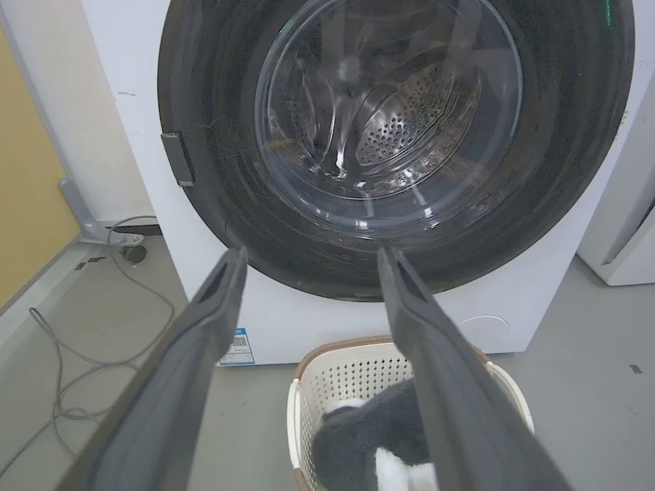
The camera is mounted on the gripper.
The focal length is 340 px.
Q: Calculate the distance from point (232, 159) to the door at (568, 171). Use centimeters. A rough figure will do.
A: 39
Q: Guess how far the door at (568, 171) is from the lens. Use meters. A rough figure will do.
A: 0.38
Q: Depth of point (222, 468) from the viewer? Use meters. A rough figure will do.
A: 0.53
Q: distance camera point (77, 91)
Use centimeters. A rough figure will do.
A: 81
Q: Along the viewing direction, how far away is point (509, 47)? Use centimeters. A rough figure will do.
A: 34
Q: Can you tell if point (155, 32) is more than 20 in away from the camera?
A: No
